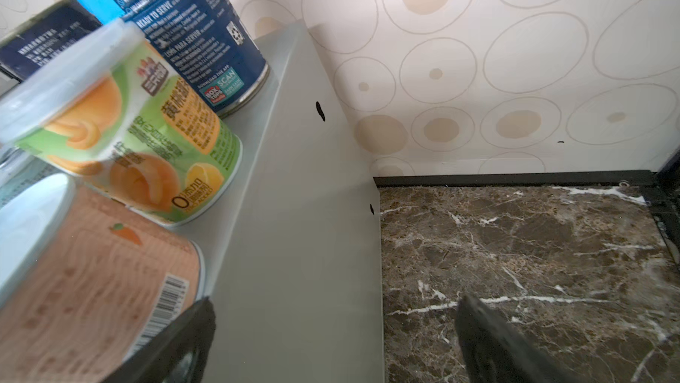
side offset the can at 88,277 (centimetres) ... left: 8
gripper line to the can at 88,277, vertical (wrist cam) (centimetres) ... up: 2
